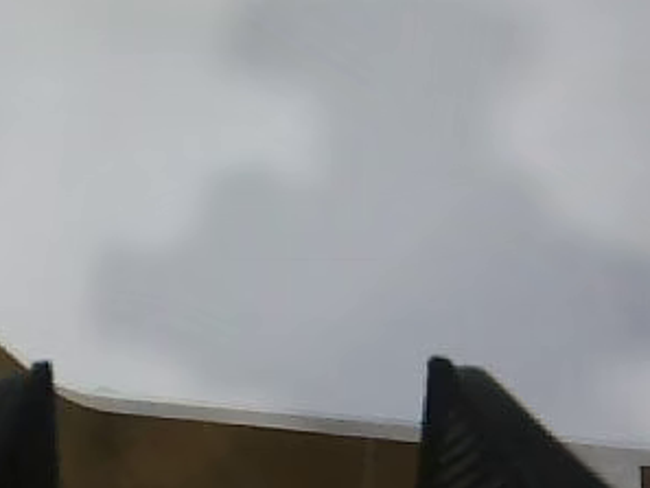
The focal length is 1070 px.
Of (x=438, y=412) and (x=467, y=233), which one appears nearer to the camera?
(x=438, y=412)

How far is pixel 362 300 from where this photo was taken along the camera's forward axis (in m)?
0.325

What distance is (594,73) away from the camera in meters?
0.353

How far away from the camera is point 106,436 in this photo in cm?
110.9

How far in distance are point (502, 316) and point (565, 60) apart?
92 millimetres

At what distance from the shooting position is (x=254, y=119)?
13.89 inches

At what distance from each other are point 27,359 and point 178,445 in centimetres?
80.5

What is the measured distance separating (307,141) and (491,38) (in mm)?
71

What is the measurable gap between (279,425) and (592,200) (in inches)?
4.62

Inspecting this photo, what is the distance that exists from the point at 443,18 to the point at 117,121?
115 millimetres

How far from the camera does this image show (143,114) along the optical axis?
35.5cm

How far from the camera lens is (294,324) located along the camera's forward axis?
323 millimetres

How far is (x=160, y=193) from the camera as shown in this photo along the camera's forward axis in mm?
343

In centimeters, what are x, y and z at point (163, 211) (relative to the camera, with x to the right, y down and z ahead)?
(-5.2, -1.1, 34.1)

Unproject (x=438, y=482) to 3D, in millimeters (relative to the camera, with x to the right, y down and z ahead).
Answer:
(12, 25, 113)

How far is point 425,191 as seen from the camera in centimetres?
33.9

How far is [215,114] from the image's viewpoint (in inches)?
13.93

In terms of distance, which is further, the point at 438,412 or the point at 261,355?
the point at 261,355

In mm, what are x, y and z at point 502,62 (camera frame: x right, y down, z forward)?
(58, -60, 357)

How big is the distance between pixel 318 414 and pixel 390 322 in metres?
0.035

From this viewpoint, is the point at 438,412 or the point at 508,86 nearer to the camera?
the point at 438,412
